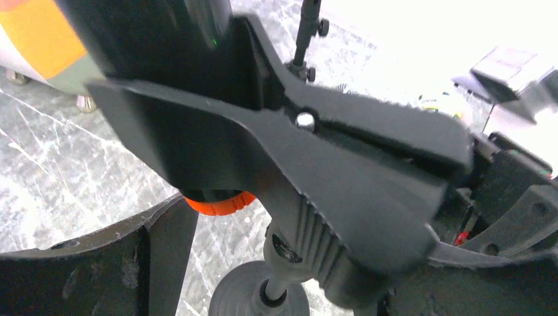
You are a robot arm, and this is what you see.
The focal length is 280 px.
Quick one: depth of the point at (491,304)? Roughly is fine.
0.04 m.
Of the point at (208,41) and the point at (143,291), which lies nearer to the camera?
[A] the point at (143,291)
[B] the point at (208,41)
B
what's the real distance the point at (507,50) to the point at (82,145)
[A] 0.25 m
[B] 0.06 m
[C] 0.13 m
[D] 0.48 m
D
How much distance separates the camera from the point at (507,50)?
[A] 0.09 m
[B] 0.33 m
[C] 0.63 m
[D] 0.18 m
D
